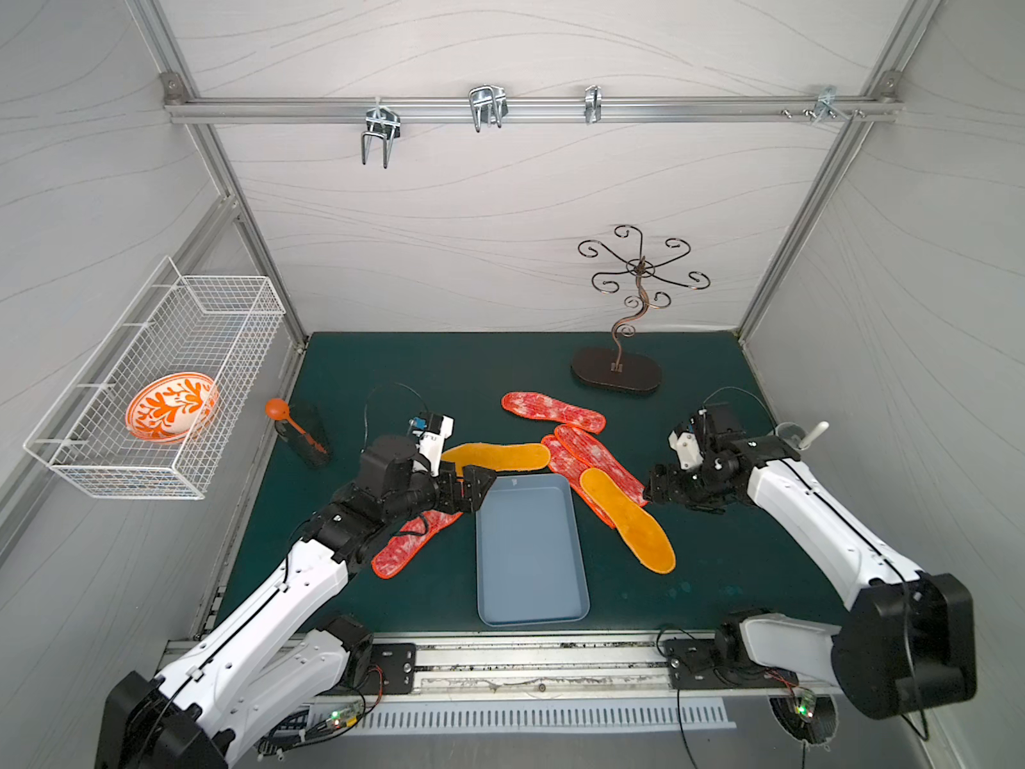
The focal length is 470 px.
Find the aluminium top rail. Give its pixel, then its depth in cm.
(179, 111), 79.0 cm
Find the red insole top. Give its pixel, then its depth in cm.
(524, 404), 109.2 cm
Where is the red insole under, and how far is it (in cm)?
(560, 463), 99.5 cm
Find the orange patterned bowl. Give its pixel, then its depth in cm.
(170, 407), 67.5 cm
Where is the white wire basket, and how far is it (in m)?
(154, 415), 0.658 m
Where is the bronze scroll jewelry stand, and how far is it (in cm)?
(606, 366), 115.4 cm
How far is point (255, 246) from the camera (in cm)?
102.6
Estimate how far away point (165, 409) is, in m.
0.67
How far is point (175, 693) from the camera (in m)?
0.40
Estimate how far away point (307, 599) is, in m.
0.49
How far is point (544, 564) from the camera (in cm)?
85.9
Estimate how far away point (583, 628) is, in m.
0.79
